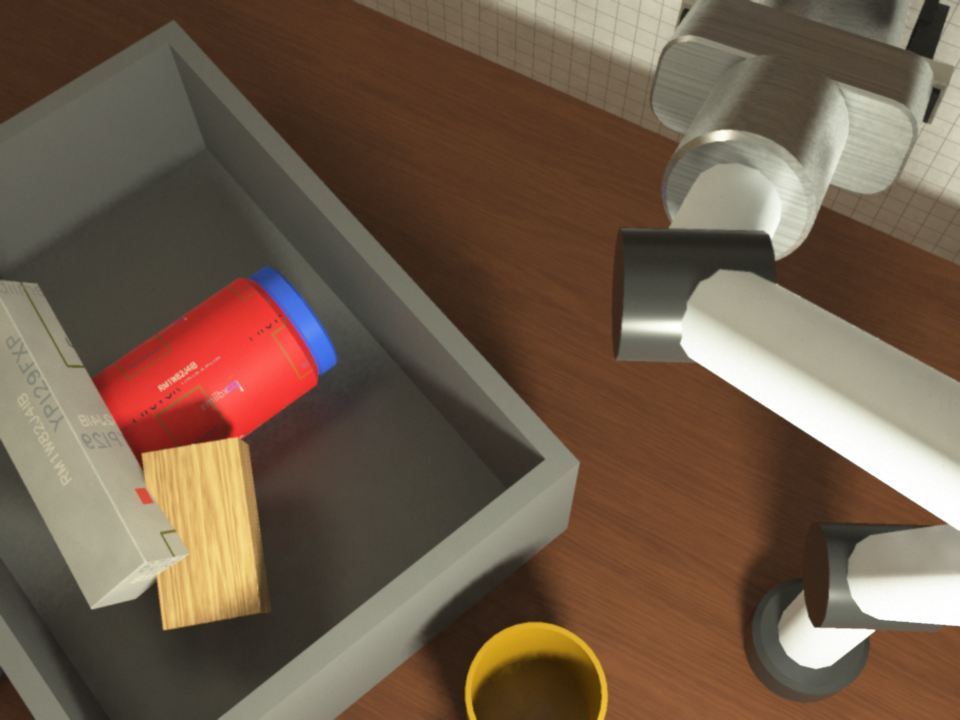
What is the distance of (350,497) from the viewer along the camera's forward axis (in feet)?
2.572

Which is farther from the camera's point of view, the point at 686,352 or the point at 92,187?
the point at 92,187

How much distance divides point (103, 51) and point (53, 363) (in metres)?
0.349

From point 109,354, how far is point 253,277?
0.425 feet

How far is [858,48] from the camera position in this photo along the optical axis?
0.588m

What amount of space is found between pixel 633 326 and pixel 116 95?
47.6 centimetres

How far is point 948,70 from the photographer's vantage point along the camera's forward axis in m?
0.614

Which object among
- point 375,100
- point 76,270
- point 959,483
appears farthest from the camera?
point 375,100

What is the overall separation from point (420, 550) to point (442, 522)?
0.075 ft

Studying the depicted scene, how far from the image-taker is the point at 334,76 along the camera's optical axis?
930 millimetres

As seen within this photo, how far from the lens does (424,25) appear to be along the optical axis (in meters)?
1.115

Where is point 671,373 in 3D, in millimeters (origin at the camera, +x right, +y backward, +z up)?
(129, -823, -9)

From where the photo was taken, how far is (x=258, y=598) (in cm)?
67.6

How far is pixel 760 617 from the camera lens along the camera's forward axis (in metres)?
0.718

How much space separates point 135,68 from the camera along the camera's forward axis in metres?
0.791

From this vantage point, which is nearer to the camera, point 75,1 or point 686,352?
point 686,352

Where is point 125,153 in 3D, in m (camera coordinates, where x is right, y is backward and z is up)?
(-0.244, -0.845, 0.142)
